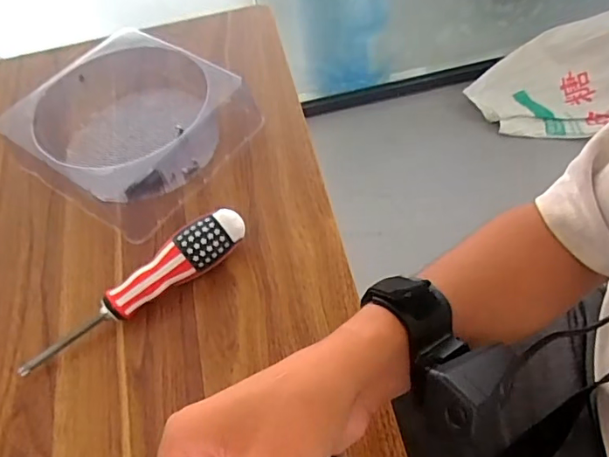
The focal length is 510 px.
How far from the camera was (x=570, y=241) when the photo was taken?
32.0 centimetres

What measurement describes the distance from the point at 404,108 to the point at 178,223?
119.3 centimetres

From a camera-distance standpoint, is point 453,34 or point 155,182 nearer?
point 155,182

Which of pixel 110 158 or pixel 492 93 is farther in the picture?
pixel 492 93

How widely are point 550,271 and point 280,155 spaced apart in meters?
0.252

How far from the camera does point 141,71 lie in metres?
0.563

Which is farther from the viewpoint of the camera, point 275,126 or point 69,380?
point 275,126

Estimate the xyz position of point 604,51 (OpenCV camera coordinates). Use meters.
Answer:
(0.835, -0.490, 1.389)

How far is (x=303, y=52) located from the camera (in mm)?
1477

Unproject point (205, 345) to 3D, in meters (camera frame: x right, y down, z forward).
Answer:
(-0.070, 0.086, 0.367)

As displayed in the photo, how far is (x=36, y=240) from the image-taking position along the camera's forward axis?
44.9 centimetres

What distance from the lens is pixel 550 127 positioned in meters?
1.405

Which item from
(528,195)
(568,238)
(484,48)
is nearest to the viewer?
(568,238)

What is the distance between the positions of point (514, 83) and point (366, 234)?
623mm

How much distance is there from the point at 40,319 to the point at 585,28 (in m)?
1.559

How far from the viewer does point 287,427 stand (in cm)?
21.2

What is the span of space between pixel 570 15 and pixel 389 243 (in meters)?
0.866

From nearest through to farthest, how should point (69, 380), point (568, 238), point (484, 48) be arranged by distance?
point (568, 238)
point (69, 380)
point (484, 48)

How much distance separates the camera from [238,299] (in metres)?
0.386

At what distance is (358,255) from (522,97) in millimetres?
660

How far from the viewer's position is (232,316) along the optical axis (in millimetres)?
377

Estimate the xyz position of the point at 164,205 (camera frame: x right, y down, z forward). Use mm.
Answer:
(-117, -17, 446)

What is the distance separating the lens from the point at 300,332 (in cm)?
36.3
